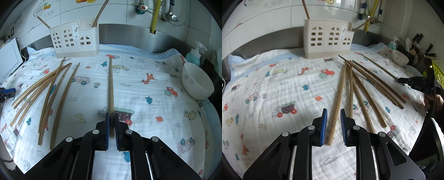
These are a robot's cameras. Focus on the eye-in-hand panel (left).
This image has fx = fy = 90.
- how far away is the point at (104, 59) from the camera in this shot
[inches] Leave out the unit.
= 10
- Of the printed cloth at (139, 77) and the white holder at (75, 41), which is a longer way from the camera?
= white holder
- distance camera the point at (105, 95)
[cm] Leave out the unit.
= 16
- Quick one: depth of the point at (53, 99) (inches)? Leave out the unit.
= 6
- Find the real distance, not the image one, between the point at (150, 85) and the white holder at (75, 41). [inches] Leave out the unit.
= 11
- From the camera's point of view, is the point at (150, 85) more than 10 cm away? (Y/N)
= Y
